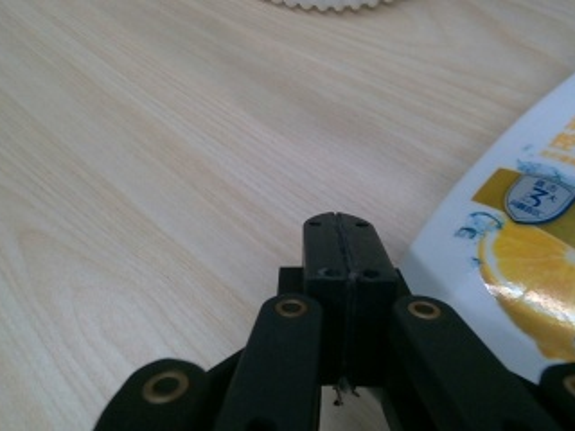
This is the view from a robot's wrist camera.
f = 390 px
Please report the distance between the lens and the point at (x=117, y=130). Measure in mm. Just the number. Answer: 169
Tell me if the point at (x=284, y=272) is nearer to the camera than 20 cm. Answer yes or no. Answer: yes
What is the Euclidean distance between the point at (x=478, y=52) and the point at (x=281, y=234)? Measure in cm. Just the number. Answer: 10.6
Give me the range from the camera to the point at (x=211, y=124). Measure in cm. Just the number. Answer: 16.2
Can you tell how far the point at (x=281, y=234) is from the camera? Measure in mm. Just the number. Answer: 139
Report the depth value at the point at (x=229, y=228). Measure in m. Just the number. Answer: 0.143
